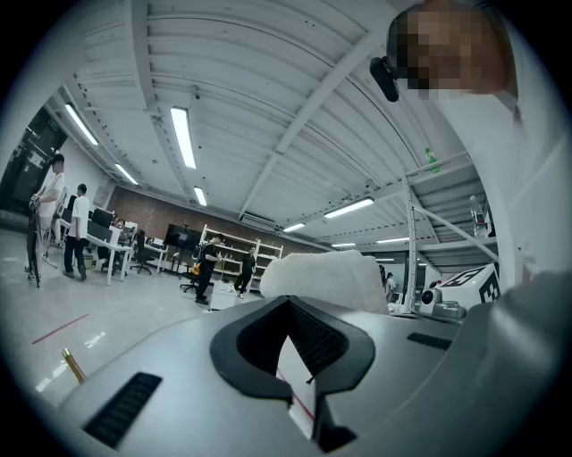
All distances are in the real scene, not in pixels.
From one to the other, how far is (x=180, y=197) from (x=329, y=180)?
16.024 ft

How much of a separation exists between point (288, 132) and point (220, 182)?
2.373 m

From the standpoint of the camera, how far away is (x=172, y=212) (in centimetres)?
397.4

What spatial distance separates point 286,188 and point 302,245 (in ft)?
10.917

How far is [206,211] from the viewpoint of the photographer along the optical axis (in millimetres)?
4546

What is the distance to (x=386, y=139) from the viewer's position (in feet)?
4.273

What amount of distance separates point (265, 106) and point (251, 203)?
2.876 m

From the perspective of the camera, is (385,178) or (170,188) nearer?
(385,178)

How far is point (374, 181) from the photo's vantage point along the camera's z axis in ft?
6.907

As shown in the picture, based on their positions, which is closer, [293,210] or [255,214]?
[293,210]

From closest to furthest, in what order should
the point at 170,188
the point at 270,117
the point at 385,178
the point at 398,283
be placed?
the point at 270,117, the point at 385,178, the point at 170,188, the point at 398,283

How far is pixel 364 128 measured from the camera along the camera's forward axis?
4.160 ft

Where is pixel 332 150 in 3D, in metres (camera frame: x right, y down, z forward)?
(0.690, -1.182, 1.732)

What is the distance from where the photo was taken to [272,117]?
1404 millimetres

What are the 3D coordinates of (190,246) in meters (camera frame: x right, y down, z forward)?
(-3.114, 0.495, 3.955)

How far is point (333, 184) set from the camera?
2.447 metres

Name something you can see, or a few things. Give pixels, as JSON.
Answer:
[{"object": "cloth", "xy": [326, 277]}]

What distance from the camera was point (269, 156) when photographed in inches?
82.86
